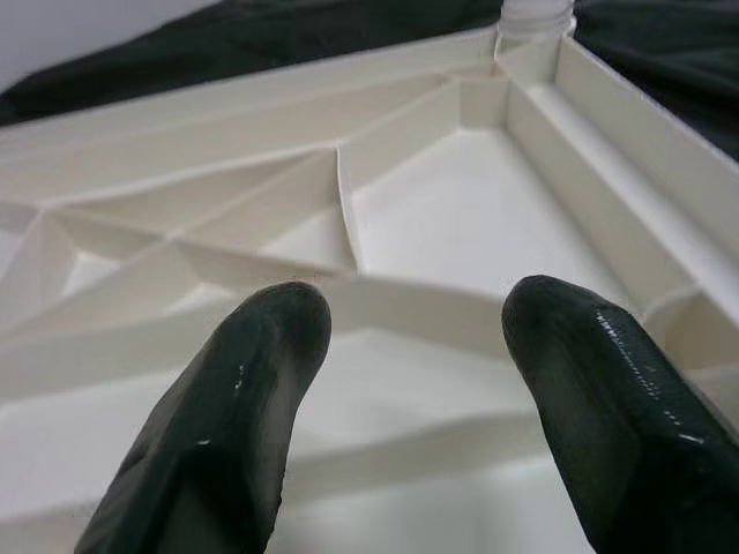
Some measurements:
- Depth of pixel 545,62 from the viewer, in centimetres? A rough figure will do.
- Roughly 27 cm.
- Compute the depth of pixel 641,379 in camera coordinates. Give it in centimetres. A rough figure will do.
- 6 cm or so.
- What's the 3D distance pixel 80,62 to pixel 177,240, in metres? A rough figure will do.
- Straight line: 0.29 m.
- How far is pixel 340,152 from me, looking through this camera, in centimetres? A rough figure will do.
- About 22 cm.
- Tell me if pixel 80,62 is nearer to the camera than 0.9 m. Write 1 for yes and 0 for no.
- 1
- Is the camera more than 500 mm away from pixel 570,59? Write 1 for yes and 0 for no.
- 0
